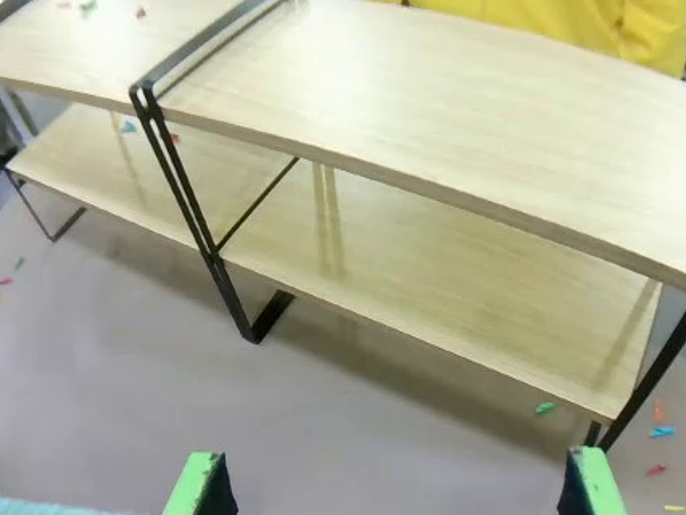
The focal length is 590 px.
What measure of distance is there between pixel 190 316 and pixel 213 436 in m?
0.208

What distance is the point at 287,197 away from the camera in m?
0.795

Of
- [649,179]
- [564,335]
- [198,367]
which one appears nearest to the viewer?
[649,179]

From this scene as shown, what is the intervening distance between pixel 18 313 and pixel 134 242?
24.9 cm

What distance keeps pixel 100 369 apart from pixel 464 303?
530 mm

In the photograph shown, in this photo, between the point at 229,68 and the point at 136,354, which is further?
the point at 136,354

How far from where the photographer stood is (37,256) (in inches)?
40.91

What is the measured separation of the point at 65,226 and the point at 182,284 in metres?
0.370

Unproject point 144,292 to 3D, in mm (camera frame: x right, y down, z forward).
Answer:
(-317, 51, 899)

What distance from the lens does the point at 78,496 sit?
65.0 cm

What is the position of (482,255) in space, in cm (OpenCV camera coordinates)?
(16.2, -0.4, 67.1)

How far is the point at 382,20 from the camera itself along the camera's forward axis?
2.024 ft

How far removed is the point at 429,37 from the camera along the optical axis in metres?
0.573

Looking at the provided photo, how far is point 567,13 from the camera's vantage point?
2.193ft

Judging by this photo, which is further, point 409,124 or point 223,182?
point 223,182

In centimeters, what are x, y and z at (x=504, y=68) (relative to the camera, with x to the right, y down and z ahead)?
(15.0, -18.1, 52.2)

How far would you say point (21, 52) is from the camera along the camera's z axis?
2.346 ft

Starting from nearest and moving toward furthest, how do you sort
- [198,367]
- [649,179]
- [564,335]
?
[649,179] → [564,335] → [198,367]

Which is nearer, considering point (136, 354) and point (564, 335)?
point (564, 335)

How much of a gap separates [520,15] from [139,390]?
71.1cm

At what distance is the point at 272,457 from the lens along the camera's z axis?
2.198 feet

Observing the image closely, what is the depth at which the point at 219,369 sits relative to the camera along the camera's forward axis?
2.500 feet

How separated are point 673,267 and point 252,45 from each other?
0.481 m
